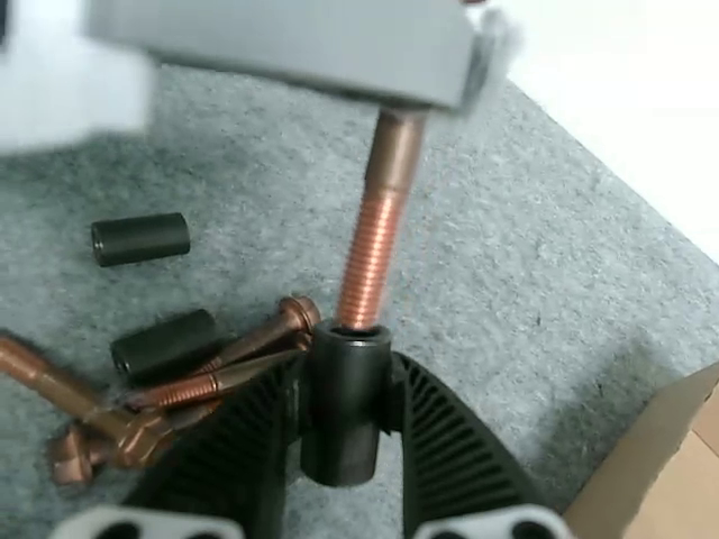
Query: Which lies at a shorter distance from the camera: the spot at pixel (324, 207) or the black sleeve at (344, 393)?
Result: Looks like the black sleeve at (344, 393).
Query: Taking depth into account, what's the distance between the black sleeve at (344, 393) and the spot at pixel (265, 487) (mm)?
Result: Just about 34 millimetres.
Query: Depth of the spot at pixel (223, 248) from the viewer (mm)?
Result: Somewhere near 221 millimetres.
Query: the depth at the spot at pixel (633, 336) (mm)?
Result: 300 millimetres, roughly.
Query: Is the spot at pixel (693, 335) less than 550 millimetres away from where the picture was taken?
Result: Yes
